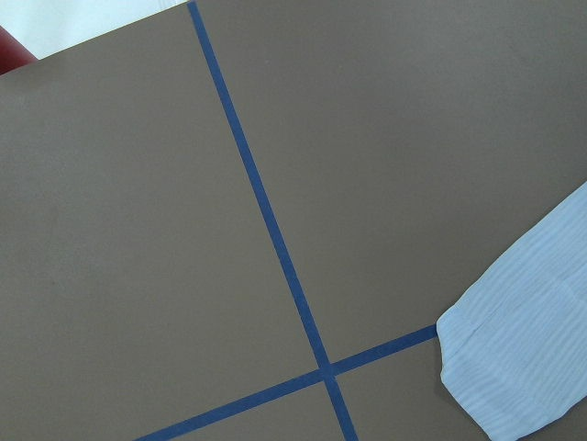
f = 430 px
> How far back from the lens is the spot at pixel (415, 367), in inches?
13.7 inches.
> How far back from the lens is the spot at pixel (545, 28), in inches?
16.0 inches.
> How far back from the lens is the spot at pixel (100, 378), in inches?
14.4 inches.
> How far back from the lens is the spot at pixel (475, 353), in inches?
13.4 inches.
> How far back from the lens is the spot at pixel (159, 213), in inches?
15.6 inches.
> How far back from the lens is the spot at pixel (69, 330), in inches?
14.9 inches.
